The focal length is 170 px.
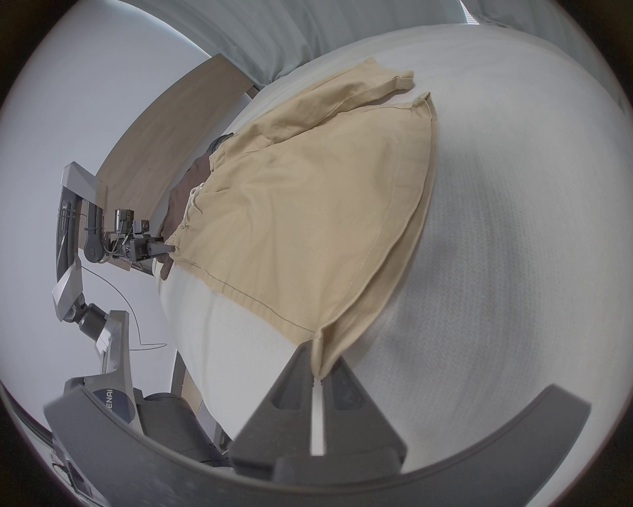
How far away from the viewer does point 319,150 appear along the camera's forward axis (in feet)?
0.516

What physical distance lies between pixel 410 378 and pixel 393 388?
11 mm

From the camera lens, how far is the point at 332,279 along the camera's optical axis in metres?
0.109

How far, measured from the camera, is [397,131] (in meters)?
0.124

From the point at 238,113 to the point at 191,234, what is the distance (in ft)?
3.881

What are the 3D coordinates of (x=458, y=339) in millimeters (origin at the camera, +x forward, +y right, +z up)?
(64, 71, -42)

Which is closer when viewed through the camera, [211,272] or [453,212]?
[453,212]

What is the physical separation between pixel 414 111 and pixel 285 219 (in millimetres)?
169

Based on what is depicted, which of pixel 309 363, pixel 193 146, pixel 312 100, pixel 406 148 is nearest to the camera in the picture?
pixel 309 363

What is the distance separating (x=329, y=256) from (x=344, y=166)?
81mm

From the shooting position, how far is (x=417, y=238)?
93 millimetres

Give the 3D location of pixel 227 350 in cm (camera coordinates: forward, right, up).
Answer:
(14.9, -8.9, -9.8)

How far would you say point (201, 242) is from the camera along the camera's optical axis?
240 mm

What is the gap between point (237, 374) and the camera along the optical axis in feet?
0.430

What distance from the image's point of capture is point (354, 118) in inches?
6.18

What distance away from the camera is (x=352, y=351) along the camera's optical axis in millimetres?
87

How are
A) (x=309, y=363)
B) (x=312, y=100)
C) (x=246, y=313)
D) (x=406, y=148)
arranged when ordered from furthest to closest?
(x=312, y=100)
(x=246, y=313)
(x=406, y=148)
(x=309, y=363)

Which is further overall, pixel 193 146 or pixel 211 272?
pixel 193 146

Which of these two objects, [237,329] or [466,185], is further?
[237,329]

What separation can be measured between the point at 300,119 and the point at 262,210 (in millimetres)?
144

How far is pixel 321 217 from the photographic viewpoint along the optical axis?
13.1 cm

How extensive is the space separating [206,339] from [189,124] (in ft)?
3.851

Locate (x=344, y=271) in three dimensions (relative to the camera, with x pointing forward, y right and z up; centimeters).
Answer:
(10.5, 1.8, -1.1)
